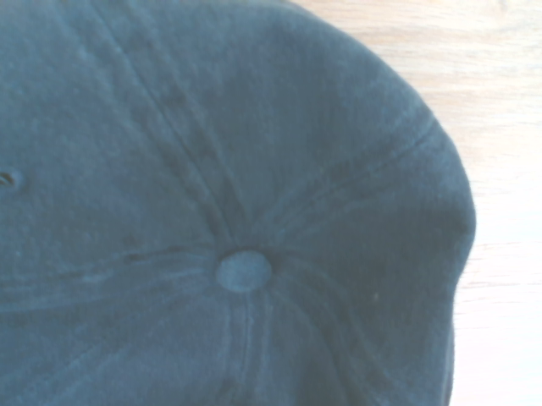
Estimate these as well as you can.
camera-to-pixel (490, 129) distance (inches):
7
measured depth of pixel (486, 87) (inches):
7
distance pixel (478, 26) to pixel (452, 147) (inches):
2
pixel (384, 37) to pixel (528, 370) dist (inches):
5
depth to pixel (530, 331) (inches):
8
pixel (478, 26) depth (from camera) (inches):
7
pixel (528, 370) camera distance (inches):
8
